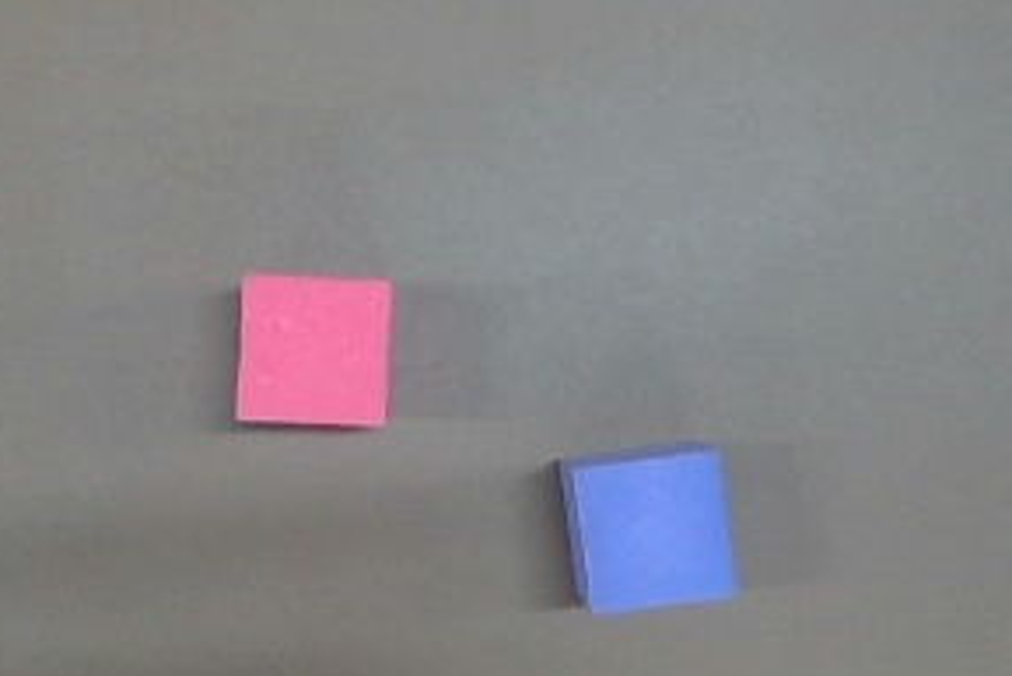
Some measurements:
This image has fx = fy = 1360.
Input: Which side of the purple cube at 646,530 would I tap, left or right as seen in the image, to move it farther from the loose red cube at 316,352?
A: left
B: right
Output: A
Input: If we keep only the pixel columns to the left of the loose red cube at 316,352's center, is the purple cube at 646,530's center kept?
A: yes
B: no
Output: B
